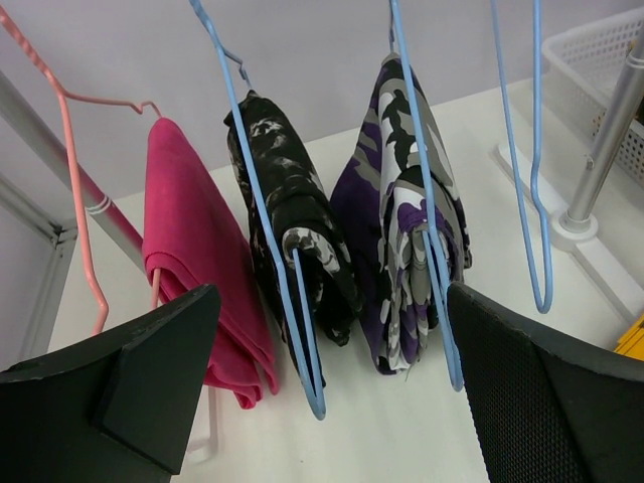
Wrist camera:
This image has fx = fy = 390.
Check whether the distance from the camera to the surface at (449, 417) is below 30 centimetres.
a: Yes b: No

b: No

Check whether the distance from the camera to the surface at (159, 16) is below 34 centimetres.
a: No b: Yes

a: No

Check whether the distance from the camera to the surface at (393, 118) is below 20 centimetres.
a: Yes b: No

b: No

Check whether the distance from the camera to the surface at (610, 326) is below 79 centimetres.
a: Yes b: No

a: Yes

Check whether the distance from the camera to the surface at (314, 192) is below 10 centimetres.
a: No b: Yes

a: No

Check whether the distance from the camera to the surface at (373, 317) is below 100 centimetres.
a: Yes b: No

a: Yes

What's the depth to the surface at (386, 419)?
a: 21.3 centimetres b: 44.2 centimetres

b: 44.2 centimetres

